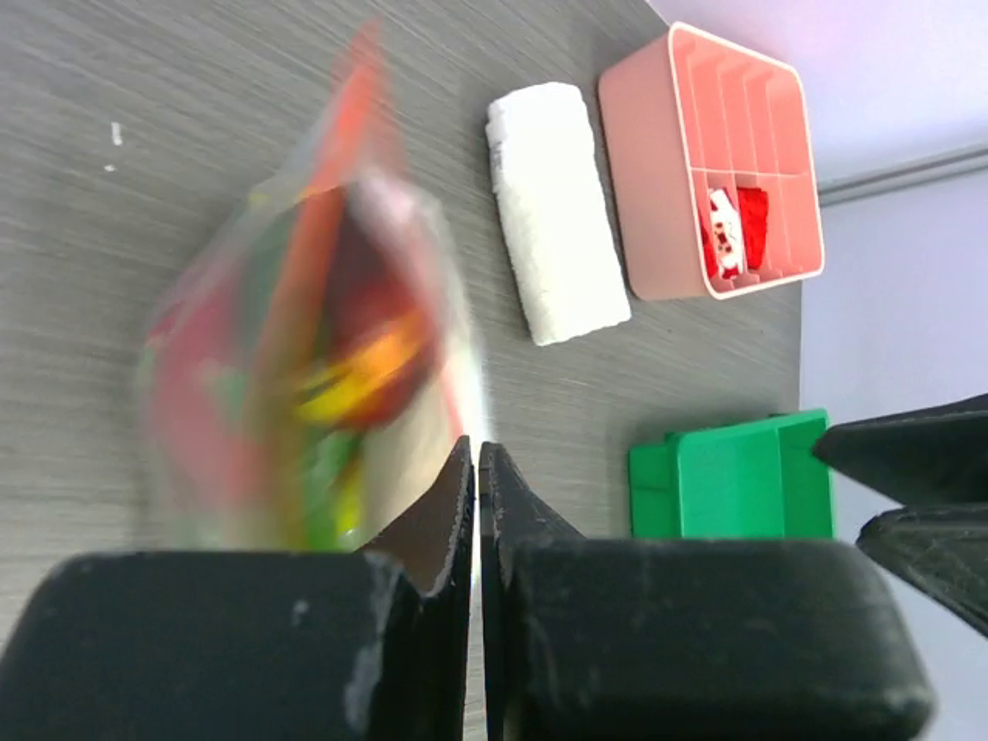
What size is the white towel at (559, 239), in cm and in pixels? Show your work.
Physical size ~ 17.7 cm
Edges: (528, 89), (579, 333)
Size in the image = sqrt((579 - 528)**2 + (333 - 89)**2) = 249 px
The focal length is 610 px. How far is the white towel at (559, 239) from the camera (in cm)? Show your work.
Distance = focal length * physical size / size in the image = 610 * 17.7 / 249 = 43.4 cm
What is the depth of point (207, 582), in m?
0.033
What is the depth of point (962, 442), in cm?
18.6
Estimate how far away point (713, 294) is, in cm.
52.1
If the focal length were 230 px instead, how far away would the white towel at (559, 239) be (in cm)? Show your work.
Distance = focal length * physical size / size in the image = 230 * 17.7 / 249 = 16.3 cm
